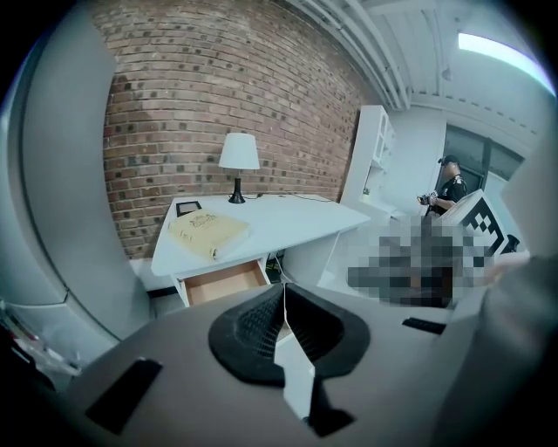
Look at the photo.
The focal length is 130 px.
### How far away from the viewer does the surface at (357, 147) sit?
approximately 130.8 cm

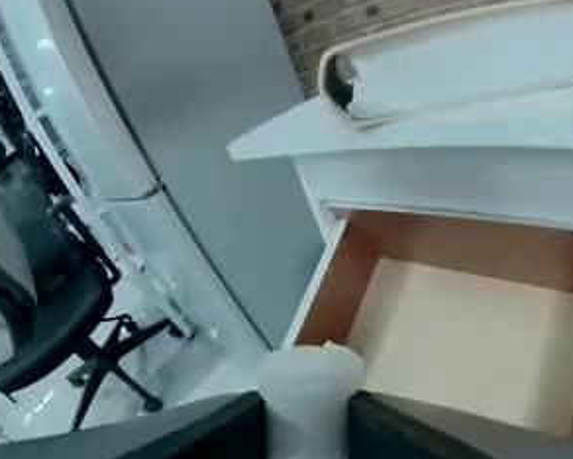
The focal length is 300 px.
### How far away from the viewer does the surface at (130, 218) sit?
approximately 73.4 cm

